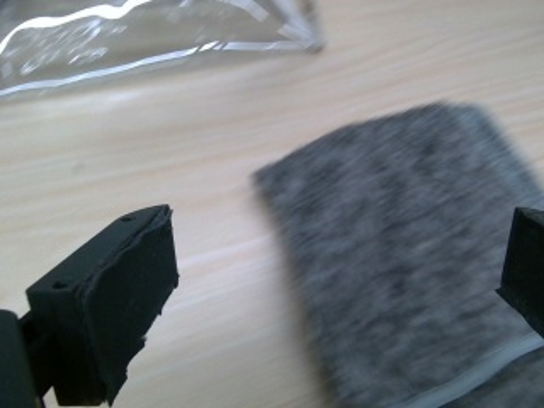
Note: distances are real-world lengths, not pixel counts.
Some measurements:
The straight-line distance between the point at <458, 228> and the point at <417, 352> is 6.1 cm.
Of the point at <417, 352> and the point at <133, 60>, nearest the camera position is the point at <417, 352>.
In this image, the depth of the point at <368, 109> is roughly 23.7 cm.
